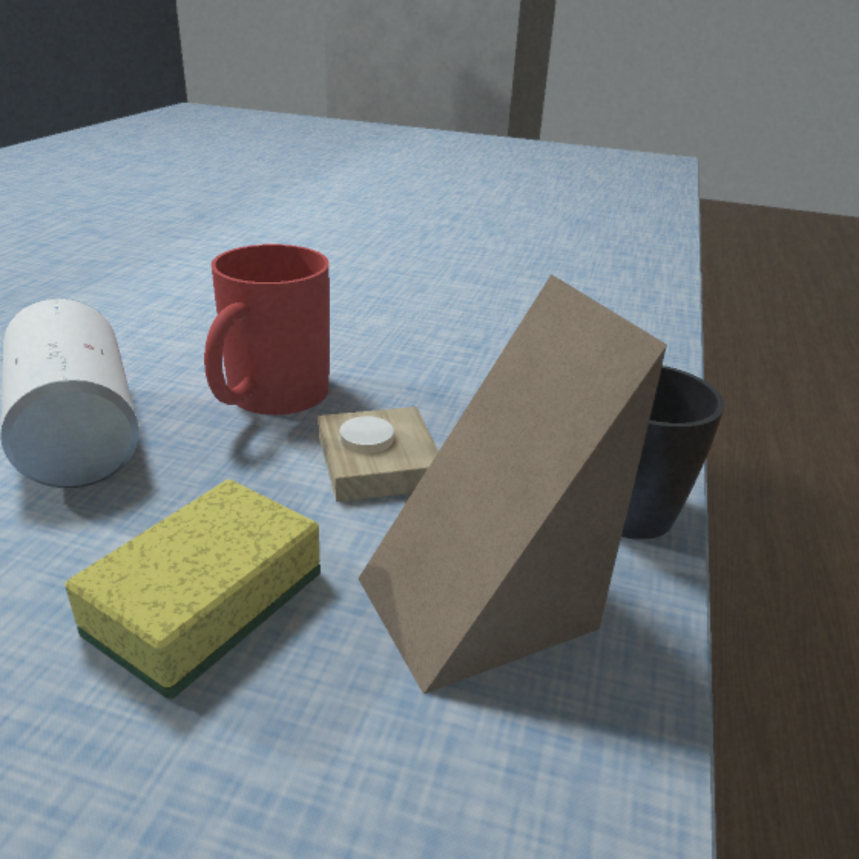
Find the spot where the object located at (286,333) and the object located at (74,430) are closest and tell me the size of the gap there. 42 mm
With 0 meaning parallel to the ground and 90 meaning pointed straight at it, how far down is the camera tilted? 32°
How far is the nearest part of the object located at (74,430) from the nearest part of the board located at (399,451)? 102 mm
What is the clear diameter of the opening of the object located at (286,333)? 67 mm
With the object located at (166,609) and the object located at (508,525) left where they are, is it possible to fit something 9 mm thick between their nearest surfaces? yes
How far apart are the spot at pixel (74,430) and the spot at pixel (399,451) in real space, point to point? 173 mm
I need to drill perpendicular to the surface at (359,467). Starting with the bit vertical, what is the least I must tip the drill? 1°
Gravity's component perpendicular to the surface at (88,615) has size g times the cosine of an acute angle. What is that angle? 90°
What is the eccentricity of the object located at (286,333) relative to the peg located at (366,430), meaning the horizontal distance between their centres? 106 mm
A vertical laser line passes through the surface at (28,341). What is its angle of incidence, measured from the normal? 26°
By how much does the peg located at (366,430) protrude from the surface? 6 mm
